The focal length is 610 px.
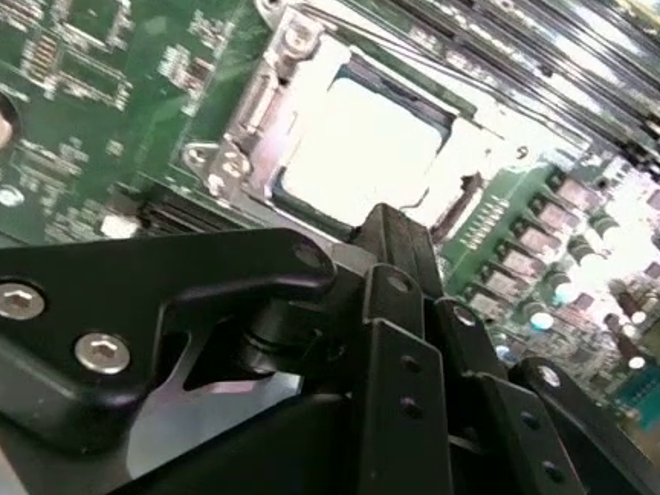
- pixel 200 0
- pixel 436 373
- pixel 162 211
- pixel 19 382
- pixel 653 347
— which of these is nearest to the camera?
pixel 19 382

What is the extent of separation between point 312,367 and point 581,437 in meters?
0.051

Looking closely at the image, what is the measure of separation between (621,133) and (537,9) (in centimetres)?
5.0

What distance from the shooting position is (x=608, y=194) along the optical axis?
21.1cm

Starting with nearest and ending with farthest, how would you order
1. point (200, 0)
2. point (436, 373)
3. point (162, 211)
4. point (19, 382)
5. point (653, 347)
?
point (19, 382) → point (436, 373) → point (200, 0) → point (162, 211) → point (653, 347)

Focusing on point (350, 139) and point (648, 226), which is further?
point (648, 226)

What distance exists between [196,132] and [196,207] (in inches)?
1.04

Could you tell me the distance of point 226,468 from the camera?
70 millimetres

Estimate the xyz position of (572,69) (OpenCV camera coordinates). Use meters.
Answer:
(0.076, -0.056, 0.190)

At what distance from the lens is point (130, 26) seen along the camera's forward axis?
0.191 meters

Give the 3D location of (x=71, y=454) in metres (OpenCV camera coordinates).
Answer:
(-0.031, 0.025, 0.072)

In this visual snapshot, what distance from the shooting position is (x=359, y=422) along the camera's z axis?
0.079 metres

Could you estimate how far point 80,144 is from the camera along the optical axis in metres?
0.209

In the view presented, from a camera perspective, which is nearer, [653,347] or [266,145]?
[266,145]

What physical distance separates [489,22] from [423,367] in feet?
0.423

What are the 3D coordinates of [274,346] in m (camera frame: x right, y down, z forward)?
(-0.010, 0.018, 0.111)

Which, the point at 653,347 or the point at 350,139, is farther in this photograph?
the point at 653,347

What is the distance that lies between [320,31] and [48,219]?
119 millimetres

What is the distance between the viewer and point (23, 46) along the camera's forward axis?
195 millimetres

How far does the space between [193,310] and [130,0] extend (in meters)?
0.132

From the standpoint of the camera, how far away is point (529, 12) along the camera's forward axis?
0.182 m

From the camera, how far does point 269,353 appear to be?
0.111 metres

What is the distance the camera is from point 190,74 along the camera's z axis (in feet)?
0.645
